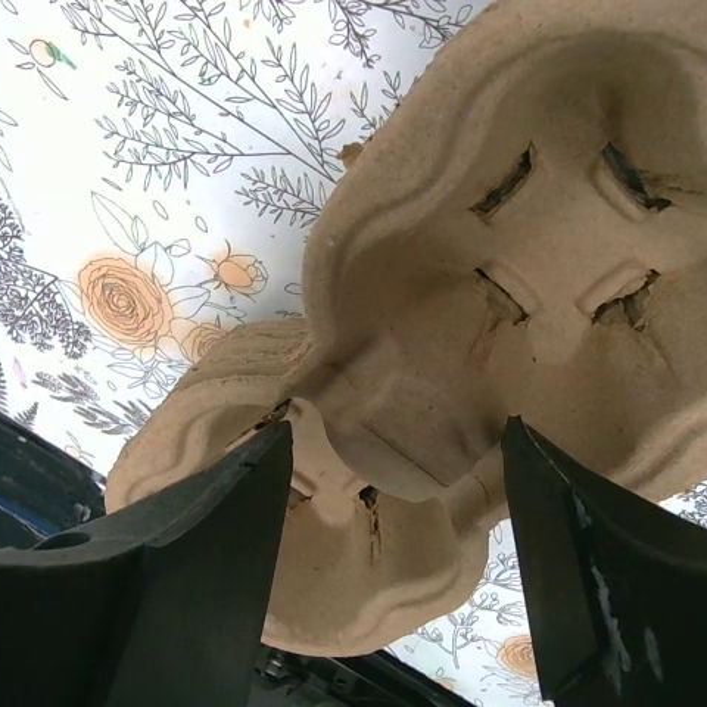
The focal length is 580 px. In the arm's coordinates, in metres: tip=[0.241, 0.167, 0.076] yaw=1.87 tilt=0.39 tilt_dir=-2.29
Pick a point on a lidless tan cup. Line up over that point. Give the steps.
Lidless tan cup: pixel (600, 236)
Where the gripper would land: (397, 434)
Offset right in the picture ≈ 0.045 m
Offset up in the picture ≈ 0.045 m
Picture right, in the arm's axes = (cos(yaw), sin(yaw)) = (cos(1.87), sin(1.87)) = (-0.295, 0.956)
Picture up, in the arm's axes = (-sin(yaw), cos(yaw)) = (-0.956, -0.295)
Move = offset right · picture right + offset up · picture up = 0.045 · (-0.295, 0.956) + 0.045 · (-0.956, -0.295) = (-0.056, 0.030) m
New position = tip + move = (0.241, 0.167) + (-0.056, 0.030) = (0.185, 0.197) m
Distance to move = √((-0.056)² + 0.030²) = 0.064 m
Lined up before the move (within 0.02 m)? 0.064 ≥ 0.02, so no
